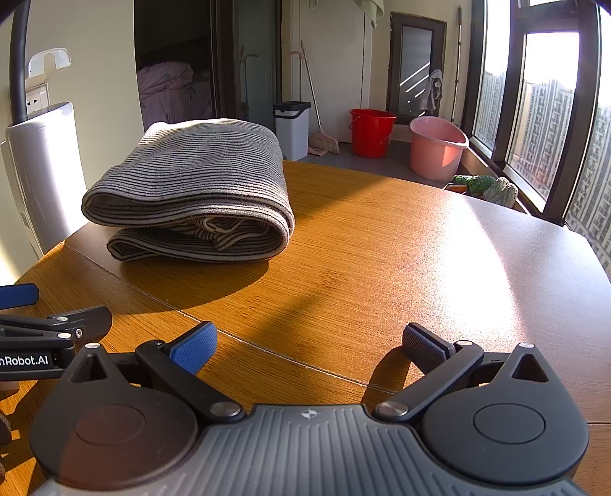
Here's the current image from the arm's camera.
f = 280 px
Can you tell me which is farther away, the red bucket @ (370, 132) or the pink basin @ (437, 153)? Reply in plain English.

Farther: the red bucket

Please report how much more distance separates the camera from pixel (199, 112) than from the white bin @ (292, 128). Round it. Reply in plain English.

That's about 0.3 m.

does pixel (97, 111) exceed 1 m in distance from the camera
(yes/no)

no

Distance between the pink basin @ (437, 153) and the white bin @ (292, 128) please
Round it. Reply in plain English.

Estimated: 0.9 m.

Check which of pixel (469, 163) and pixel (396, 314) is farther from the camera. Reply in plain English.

Pixel (469, 163) is farther.

